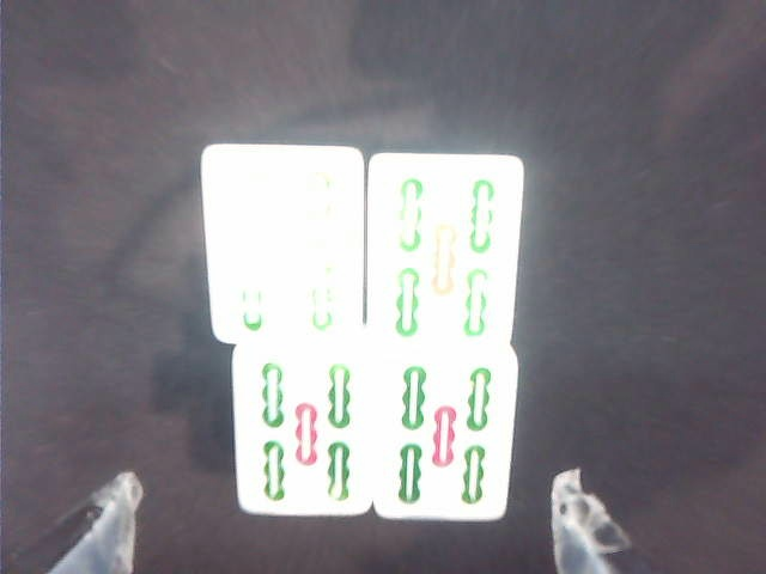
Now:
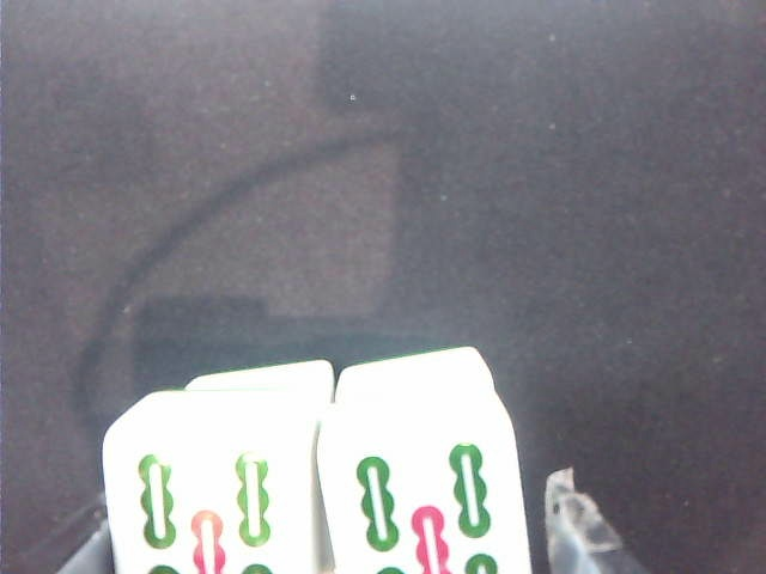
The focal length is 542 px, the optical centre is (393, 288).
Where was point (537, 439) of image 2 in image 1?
[543, 257]
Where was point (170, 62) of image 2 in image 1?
out of view
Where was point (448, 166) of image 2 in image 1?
out of view
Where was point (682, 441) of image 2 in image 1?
[676, 279]
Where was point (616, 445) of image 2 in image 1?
[615, 273]
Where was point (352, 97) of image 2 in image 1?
out of view
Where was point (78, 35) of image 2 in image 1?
out of view
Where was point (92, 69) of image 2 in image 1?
out of view
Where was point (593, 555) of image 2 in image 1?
on the gripper
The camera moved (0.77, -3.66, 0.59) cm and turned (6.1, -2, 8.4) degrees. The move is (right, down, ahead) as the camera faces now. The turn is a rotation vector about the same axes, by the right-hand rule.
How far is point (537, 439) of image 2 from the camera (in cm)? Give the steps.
Match in image 1: (543, 257)
Lens distortion: small
Without the rotation = (543, 257) rotated by (-6.1, 2, -8.4) degrees = (561, 291)
Parallax in y = 291 - 439 = -148 px
Pixels from centre = 291 - 288 = 3 px
Depth = (focal length × move down - pixels from centre × move ahead) / parallax = (542 × (-3.66) - 3 × 0.59) / (-148) = (-1983.72 - 1.77) / (-148) = -1985.49 / (-148) = 13.4 cm
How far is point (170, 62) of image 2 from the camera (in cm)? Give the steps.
Match in image 1: out of view, so can't triangulate
Depth ≈ 12.0 cm
